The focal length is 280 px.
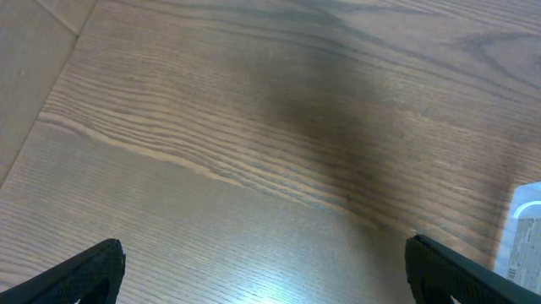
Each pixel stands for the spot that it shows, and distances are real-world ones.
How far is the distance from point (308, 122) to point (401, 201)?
0.457ft

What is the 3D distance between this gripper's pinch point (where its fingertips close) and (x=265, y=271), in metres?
0.229

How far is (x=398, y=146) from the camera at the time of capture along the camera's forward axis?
0.324 meters

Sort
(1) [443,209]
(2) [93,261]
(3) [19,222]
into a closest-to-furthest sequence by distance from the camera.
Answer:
(2) [93,261], (1) [443,209], (3) [19,222]

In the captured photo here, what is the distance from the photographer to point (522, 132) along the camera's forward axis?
31.8 cm

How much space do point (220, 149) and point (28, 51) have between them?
26.8cm

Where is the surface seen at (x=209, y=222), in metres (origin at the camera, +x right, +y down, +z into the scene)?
(-0.074, 0.081, 0.319)

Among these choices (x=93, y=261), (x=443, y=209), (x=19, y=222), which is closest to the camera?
(x=93, y=261)

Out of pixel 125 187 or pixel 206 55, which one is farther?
pixel 206 55

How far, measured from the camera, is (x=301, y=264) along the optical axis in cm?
30.2

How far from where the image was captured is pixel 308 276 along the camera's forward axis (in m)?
0.298

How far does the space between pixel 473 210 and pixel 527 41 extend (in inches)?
9.04

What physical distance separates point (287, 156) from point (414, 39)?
22.7 cm

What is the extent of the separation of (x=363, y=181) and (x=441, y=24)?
235 millimetres

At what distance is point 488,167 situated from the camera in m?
0.311

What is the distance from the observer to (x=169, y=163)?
1.107ft

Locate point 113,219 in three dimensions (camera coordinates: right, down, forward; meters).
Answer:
(-0.190, 0.081, 0.326)

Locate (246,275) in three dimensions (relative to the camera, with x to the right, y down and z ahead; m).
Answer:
(-0.029, 0.137, 0.303)

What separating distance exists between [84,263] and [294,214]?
0.255 meters

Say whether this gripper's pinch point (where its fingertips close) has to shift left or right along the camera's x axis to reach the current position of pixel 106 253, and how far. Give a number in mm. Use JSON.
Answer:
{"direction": "left", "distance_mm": 51}

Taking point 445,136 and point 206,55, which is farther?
point 206,55

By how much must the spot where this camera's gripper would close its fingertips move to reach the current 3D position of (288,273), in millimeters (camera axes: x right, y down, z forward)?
(19, 99, 205)

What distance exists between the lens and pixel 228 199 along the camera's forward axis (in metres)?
0.323

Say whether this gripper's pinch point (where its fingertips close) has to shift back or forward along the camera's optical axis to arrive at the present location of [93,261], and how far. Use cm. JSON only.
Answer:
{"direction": "back", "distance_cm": 1.7}

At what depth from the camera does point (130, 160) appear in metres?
0.342

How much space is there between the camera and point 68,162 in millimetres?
347
